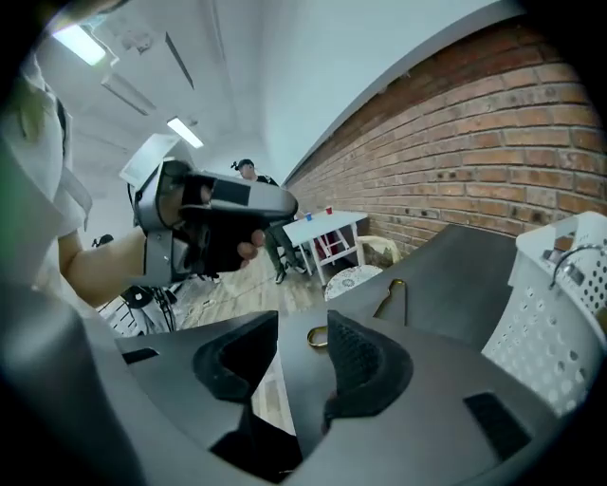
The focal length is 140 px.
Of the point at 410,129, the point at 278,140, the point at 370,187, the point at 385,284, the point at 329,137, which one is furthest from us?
the point at 278,140

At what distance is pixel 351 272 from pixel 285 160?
2072 millimetres

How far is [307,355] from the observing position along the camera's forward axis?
9.69 inches

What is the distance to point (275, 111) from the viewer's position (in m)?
1.57

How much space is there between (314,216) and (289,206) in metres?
1.49

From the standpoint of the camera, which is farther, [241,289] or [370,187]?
[241,289]

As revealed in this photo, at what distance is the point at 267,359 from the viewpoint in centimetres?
8.1

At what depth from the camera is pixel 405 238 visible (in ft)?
2.53

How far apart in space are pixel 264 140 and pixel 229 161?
3.558 ft

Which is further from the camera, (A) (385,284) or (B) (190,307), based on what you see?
(B) (190,307)

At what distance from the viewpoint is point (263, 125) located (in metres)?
2.58

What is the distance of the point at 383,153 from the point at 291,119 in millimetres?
1159

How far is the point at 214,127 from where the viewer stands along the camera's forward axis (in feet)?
7.96

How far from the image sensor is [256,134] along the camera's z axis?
3.23 m

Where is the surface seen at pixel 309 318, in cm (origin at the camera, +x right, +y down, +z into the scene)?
(2.4, 20.1, 34.2)

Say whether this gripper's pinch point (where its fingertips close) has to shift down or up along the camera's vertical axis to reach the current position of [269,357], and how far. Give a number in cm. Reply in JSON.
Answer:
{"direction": "down", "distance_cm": 2.9}

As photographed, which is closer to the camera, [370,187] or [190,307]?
[370,187]

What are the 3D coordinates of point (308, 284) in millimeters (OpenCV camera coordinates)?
(104, 542, 1715)

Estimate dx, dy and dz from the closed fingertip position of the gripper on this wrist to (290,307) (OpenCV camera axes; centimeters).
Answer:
(-9.4, 65.4, 132.5)

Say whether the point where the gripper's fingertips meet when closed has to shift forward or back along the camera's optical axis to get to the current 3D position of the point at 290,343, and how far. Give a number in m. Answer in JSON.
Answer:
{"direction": "forward", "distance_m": 0.179}

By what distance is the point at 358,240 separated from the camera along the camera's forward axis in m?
0.89

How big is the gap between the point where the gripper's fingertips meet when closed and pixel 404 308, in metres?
0.30

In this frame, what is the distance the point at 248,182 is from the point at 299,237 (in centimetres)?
94.1

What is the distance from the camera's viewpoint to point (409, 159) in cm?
55.0

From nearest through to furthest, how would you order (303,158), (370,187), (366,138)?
1. (366,138)
2. (370,187)
3. (303,158)

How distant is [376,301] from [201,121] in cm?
372.6

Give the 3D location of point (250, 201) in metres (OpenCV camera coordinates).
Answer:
(-0.041, -0.032, 0.114)
